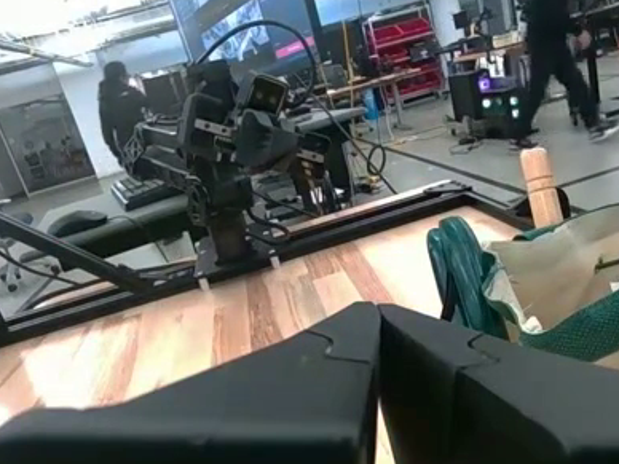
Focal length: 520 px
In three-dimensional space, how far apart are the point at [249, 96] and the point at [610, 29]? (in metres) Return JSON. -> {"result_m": 4.93}
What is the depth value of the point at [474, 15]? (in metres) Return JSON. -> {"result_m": 4.87}
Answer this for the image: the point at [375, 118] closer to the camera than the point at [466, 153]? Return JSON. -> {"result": false}
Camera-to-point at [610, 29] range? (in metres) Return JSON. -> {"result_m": 4.43}
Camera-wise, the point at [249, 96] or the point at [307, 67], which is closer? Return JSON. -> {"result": "point at [249, 96]"}
